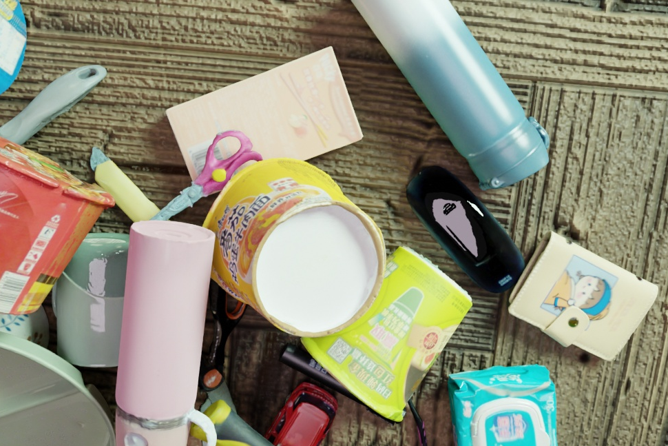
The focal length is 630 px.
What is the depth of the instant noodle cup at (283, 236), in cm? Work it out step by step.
Opposite edges: (218, 193), (373, 302)
True size ≈ 15.5 cm
Size in pixels = √((373 − 218)² + (302 − 193)²) = 189 px
Distance from the camera = focal length × true size / size in pixels = 630 × 15.5 / 189 = 51.7 cm
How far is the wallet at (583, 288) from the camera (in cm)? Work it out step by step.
Opposite edges: (524, 269), (636, 328)
True size ≈ 11.5 cm
Size in pixels = √((636 − 524)² + (328 − 269)²) = 127 px
Distance from the camera = focal length × true size / size in pixels = 630 × 11.5 / 127 = 57.0 cm
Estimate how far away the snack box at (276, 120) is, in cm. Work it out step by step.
Opposite edges: (182, 155), (349, 93)
True size ≈ 15.8 cm
Size in pixels = √((349 − 182)² + (155 − 93)²) = 178 px
Distance from the camera = focal length × true size / size in pixels = 630 × 15.8 / 178 = 55.9 cm
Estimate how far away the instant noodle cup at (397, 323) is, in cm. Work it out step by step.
Opposite edges: (446, 274), (346, 387)
True size ≈ 13.2 cm
Size in pixels = √((446 − 346)² + (387 − 274)²) = 151 px
Distance from the camera = focal length × true size / size in pixels = 630 × 13.2 / 151 = 55.1 cm
